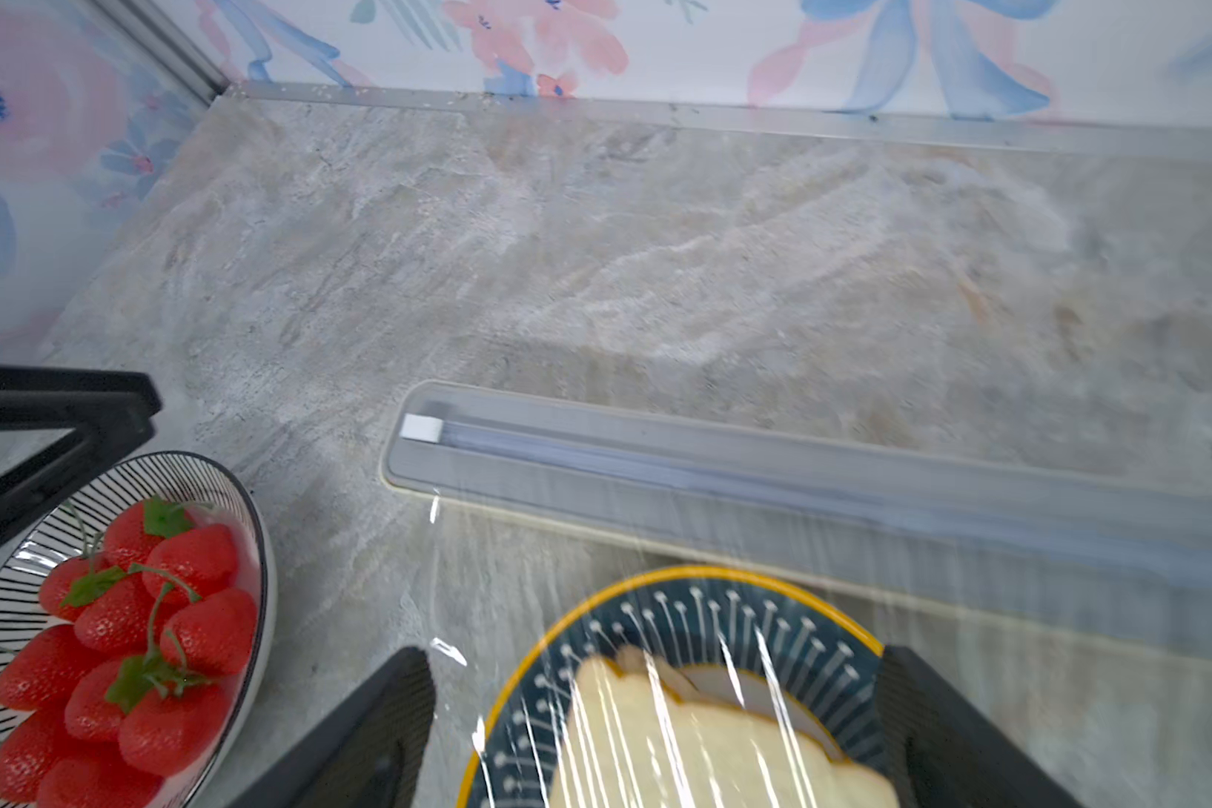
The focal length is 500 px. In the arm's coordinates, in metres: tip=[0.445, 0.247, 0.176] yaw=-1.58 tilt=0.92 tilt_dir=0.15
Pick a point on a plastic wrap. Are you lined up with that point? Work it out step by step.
Plastic wrap: pixel (676, 721)
Spot straight below the gripper: (728, 655)
Offset right in the image ≈ -0.019 m
Offset up in the image ≈ -0.021 m
Image right, in the arm's axes = (cos(yaw), sin(yaw)) = (cos(-1.58), sin(-1.58)) = (-0.009, -1.000)
Image up, in the arm's axes = (-sin(yaw), cos(yaw)) = (1.000, -0.009)
Move = offset right × image right + offset up × image up = -0.019 × (-0.009, -1.000) + (-0.021) × (1.000, -0.009) = (-0.021, 0.019) m
Goal = tip + move = (0.445, 0.247) + (-0.021, 0.019) = (0.424, 0.266) m
Length of the move = √((-0.021)² + 0.019²) = 0.028 m
Lined up (within 0.02 m)? 0.028 ≥ 0.02, so no
